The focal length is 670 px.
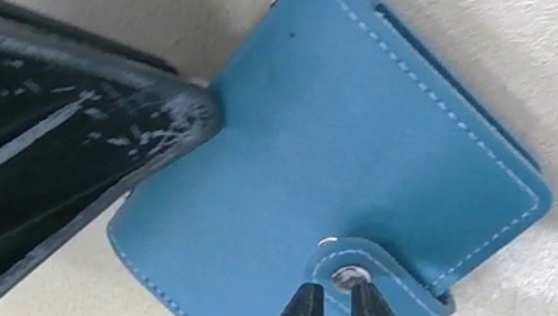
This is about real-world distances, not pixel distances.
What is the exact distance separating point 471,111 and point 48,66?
8.8 centimetres

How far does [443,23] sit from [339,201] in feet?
0.161

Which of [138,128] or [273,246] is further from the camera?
[273,246]

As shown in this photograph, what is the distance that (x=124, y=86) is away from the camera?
0.149 m

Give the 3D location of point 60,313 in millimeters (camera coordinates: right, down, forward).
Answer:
(-78, 56, 244)

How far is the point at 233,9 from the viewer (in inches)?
6.91

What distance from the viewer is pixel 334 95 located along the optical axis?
0.156 meters

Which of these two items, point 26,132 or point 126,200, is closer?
point 26,132

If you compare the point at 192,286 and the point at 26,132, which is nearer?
the point at 26,132

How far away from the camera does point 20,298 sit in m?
0.248

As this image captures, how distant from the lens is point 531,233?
166mm

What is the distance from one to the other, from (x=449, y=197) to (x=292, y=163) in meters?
0.040

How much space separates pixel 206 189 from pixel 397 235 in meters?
0.053

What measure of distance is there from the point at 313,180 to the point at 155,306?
0.289 ft

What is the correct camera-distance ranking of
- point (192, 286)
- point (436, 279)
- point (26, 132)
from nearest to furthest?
point (26, 132) < point (436, 279) < point (192, 286)

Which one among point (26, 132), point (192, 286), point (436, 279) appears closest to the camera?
point (26, 132)

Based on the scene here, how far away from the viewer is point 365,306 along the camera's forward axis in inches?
4.81

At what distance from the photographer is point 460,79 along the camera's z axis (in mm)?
159

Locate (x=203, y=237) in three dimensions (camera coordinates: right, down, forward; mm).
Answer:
(-20, 22, 184)

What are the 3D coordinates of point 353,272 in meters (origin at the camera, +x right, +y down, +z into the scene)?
(0.018, 0.028, 0.161)

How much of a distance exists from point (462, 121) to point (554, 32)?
2.9cm

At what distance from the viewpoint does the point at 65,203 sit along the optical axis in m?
0.151

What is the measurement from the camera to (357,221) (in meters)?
0.165
